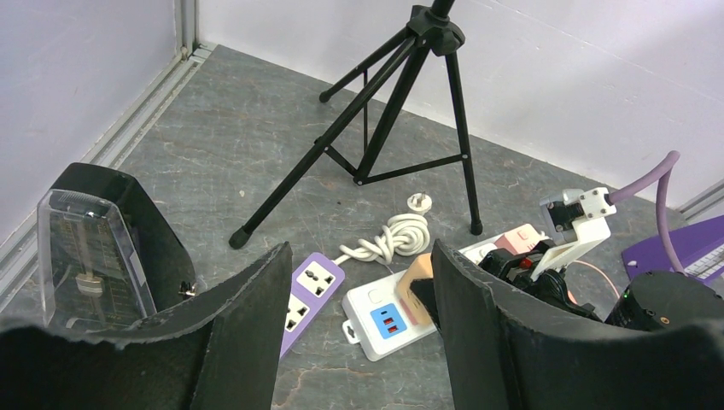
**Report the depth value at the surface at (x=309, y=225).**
That's 493 millimetres.

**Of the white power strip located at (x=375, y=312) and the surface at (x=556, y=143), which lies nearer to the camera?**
The white power strip located at (x=375, y=312).

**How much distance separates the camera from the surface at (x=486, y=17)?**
Looks like 635 millimetres.

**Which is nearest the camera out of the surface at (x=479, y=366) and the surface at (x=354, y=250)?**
The surface at (x=479, y=366) is closer.

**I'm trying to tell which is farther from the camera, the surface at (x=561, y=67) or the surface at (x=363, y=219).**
It's the surface at (x=561, y=67).

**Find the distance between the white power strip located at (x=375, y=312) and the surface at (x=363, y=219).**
About 156 millimetres.

